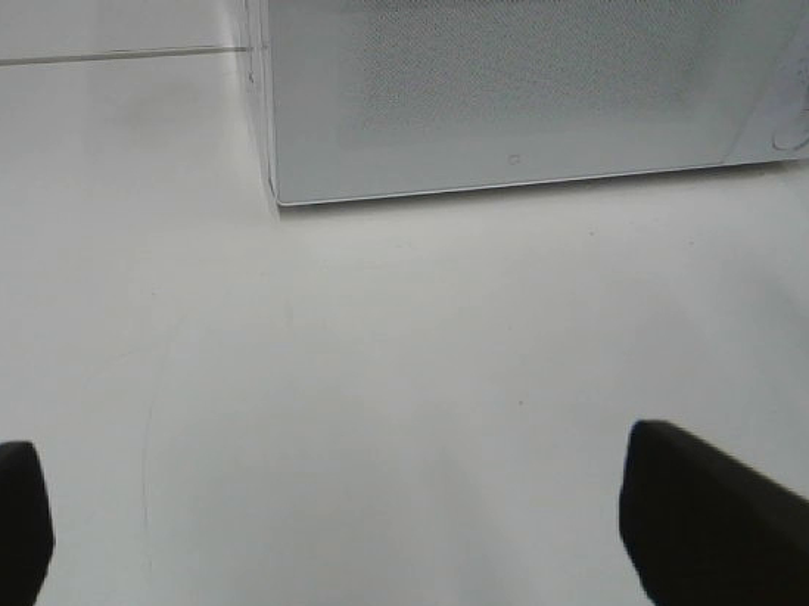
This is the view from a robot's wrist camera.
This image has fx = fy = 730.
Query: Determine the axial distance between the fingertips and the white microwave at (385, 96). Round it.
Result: 14 inches
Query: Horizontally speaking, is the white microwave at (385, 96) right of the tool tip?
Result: yes
